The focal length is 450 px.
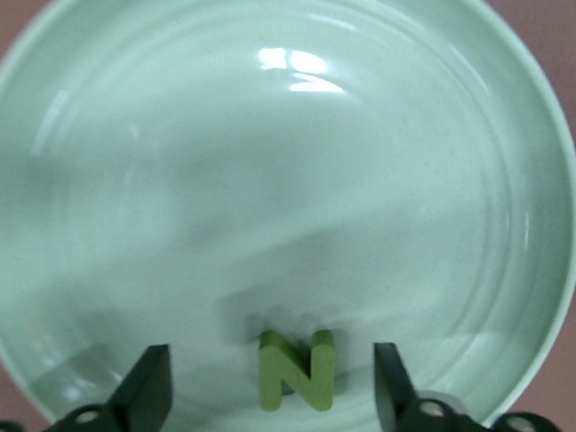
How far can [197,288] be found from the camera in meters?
0.173

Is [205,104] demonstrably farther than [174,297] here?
No

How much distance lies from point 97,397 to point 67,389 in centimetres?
1.2

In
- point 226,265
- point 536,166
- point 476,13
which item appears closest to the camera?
point 476,13

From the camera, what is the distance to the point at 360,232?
6.52 inches

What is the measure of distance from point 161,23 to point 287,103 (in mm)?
47

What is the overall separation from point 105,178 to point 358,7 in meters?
0.104

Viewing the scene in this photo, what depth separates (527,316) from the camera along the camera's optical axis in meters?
0.157

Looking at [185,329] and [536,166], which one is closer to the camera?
[536,166]

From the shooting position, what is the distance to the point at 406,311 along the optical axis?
17.4 centimetres

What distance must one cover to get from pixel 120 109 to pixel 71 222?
0.148 feet

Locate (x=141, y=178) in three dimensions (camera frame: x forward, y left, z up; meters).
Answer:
(0.161, 0.052, 0.014)

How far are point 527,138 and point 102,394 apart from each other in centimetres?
17.6

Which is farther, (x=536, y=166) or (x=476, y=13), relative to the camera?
(x=536, y=166)

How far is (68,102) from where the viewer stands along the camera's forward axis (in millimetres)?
148

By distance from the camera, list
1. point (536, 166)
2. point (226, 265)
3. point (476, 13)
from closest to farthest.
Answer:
point (476, 13) < point (536, 166) < point (226, 265)

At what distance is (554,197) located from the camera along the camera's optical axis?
143 millimetres

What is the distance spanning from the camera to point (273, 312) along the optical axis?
17.6 cm

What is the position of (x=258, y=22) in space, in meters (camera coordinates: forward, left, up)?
(0.144, 0.010, 0.063)

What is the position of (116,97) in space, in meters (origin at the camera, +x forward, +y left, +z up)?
(0.152, 0.058, 0.040)

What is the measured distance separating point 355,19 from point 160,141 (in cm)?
7.7

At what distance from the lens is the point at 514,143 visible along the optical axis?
0.479 ft

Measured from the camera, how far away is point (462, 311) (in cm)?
17.1
